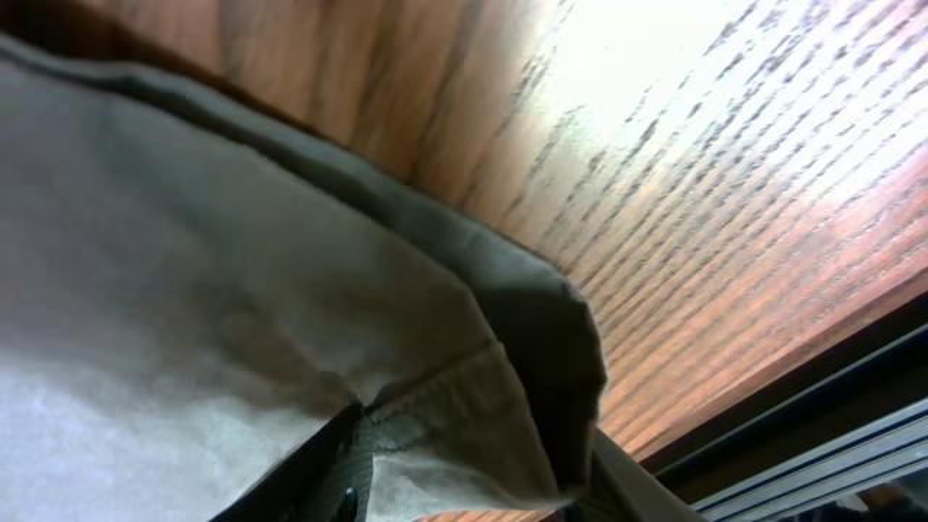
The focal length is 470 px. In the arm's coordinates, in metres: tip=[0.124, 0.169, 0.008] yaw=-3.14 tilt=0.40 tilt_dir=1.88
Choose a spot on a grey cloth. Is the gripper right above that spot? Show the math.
Grey cloth: at (247, 289)
Where the gripper would land: (458, 431)
Gap right in the image ≈ -0.034 m
Gap up in the image ≈ 0.032 m
Image right, in the arm's axes = (cos(yaw), sin(yaw)) = (cos(-3.14), sin(-3.14)) = (-1.000, -0.002)
Image up, in the arm's axes = (-sin(yaw), cos(yaw)) = (0.002, -1.000)
Move = gap right · image right + gap up · image up = -0.034 · (-1.000, -0.002) + 0.032 · (0.002, -1.000) = (0.034, -0.032) m
Target = tip + move = (0.124, 0.169) + (0.034, -0.032) = (0.158, 0.137) m
Distance to move = √(0.034² + (-0.032)²) = 0.047 m
Lined up (within 0.02 m)? 0.047 ≥ 0.02, so no
